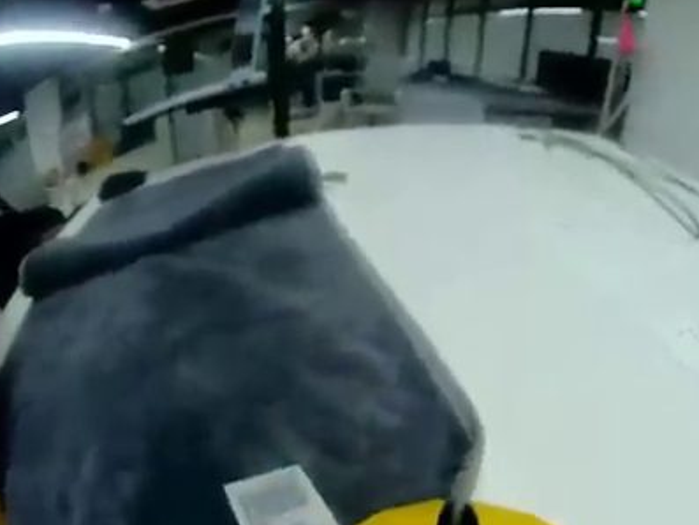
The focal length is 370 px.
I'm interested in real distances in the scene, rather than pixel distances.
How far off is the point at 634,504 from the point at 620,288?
0.17 m

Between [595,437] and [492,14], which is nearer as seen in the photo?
[595,437]

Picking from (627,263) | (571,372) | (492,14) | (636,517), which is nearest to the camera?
(636,517)

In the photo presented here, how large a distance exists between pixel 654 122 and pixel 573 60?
4.017 ft

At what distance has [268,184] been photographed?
32.4 centimetres

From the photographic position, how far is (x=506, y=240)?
0.908 ft

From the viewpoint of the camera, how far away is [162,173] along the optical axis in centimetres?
60.9

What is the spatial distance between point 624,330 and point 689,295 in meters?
0.10

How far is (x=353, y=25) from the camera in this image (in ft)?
13.38

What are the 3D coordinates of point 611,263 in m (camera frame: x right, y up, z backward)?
(0.204, 0.007, -0.243)

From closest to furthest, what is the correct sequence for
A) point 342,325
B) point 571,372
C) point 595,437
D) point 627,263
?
point 595,437
point 571,372
point 342,325
point 627,263

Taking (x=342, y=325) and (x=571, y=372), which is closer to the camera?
(x=571, y=372)

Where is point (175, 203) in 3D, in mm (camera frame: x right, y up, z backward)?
(-211, 77, -409)

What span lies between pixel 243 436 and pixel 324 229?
0.631 ft

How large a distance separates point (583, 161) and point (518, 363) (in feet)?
1.75

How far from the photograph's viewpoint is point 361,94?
11.725 feet

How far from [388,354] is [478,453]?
2.60 inches

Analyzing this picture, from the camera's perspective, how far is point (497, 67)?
4.06 meters

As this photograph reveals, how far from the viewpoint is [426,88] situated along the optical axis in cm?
236.8

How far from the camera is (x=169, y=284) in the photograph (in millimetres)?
256

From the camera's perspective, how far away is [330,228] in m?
0.31

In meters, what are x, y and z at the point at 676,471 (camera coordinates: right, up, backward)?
(0.137, -0.086, -0.094)
